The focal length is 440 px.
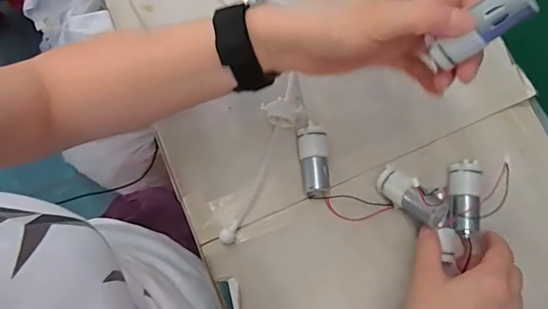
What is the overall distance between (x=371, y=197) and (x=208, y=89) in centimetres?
18.0

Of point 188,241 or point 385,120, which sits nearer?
point 385,120

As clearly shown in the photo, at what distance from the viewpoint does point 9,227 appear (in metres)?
0.221

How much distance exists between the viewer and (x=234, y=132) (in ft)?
1.422

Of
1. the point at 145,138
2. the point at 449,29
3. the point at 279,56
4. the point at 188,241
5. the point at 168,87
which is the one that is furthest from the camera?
the point at 145,138

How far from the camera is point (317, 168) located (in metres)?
0.390

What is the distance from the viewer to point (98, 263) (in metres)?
0.249

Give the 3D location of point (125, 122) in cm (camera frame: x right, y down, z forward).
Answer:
(-11.6, -2.5, 34.5)

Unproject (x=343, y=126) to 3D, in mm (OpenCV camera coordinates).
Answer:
(67, -27, 422)

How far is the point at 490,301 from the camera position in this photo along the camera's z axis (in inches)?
11.91

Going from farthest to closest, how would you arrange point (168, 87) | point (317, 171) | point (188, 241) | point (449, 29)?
1. point (188, 241)
2. point (317, 171)
3. point (168, 87)
4. point (449, 29)

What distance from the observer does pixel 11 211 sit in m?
0.232

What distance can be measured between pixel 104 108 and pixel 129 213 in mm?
208

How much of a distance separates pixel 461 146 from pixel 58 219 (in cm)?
34.2

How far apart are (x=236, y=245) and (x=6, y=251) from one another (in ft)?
0.683

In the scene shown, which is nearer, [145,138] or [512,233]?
[512,233]

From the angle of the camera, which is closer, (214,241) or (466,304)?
(466,304)

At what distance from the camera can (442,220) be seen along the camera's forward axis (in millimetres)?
364

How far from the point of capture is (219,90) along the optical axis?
32.4 centimetres

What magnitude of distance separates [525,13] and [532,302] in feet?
0.844

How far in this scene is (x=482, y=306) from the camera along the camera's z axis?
0.988ft

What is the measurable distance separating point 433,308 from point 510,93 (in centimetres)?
23.0

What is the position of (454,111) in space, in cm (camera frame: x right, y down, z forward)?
(17.2, -4.1, 42.1)
